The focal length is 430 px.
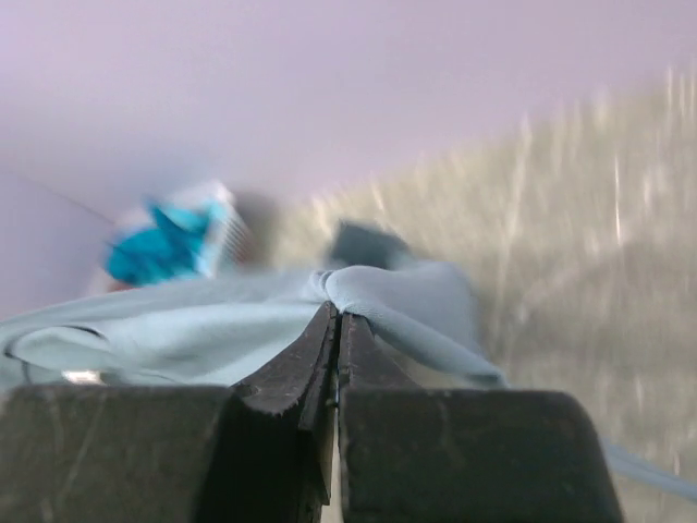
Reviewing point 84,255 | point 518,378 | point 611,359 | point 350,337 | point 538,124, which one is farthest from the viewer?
point 84,255

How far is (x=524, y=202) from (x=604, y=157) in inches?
3.97

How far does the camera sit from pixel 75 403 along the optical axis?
0.109 ft

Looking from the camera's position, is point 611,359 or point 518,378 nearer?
point 611,359

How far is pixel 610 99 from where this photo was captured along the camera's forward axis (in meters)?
0.523

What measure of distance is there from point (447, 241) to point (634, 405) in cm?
27.4

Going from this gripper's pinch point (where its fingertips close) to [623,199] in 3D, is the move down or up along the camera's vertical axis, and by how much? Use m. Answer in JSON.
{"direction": "up", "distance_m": 0.083}

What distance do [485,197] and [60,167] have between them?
736 mm

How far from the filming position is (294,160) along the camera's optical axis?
699 mm

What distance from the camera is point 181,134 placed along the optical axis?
0.666 meters

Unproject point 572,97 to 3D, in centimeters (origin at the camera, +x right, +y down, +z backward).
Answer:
(27.9, -20.9, -55.0)

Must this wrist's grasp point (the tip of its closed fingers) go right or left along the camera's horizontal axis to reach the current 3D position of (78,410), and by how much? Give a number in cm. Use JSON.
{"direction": "left", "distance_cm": 1.6}

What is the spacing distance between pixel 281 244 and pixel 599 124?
0.504 meters

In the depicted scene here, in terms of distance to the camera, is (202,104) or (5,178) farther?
(5,178)

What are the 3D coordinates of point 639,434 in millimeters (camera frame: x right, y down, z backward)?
(246, 152, -368)

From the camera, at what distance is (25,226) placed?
2.572ft

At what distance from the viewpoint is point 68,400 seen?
0.110 feet

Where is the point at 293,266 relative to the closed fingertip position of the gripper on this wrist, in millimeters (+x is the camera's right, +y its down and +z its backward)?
(-99, -7, -556)

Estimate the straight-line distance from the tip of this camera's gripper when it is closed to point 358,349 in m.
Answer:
0.051

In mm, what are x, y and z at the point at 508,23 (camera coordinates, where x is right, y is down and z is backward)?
(168, -263, -473)

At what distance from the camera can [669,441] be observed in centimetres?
35.6

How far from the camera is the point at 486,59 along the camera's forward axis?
1.688ft

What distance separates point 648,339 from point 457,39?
0.377 m

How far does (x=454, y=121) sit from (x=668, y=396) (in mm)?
413

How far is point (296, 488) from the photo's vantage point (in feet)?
0.211

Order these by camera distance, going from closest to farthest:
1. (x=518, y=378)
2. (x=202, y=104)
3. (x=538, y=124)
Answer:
(x=518, y=378) → (x=538, y=124) → (x=202, y=104)

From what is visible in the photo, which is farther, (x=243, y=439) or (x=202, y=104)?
(x=202, y=104)
